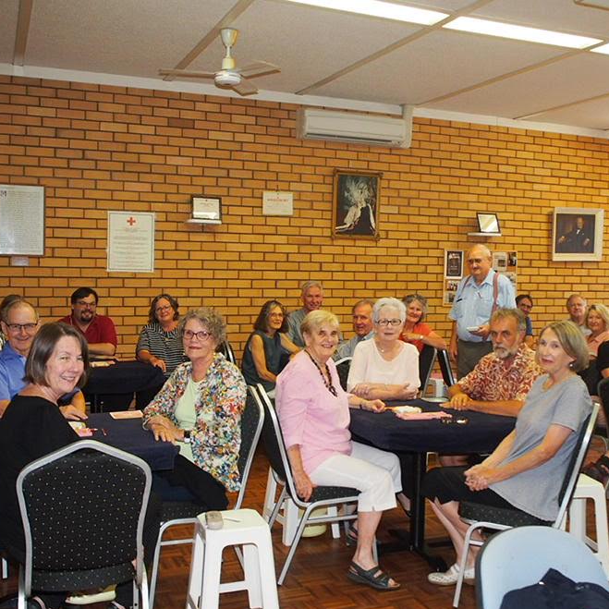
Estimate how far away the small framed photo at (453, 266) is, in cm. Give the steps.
Edges: (454, 250), (454, 279)
Real size ≈ 30.1 cm
Size in the image = 279 - 250 = 29 px
Focal length ≈ 770 px
Depth = focal length × real size / size in the image = 770 × 30.1 / 29 = 799.2 cm
